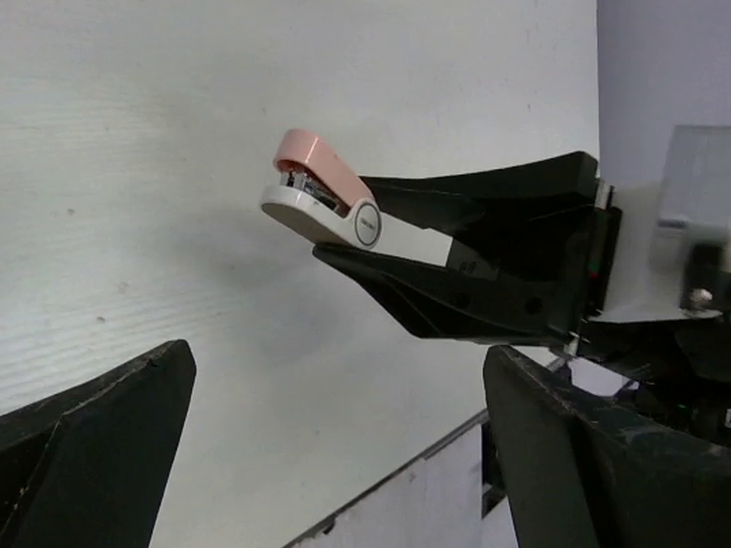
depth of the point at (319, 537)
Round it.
Approximately 39 centimeters.

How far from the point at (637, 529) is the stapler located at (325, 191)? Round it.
About 20 centimeters, straight-line.

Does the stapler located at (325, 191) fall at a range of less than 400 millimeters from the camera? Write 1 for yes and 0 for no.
1

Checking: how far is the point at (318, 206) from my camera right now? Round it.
Estimated at 24 centimeters.

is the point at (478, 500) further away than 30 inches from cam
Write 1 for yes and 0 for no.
0

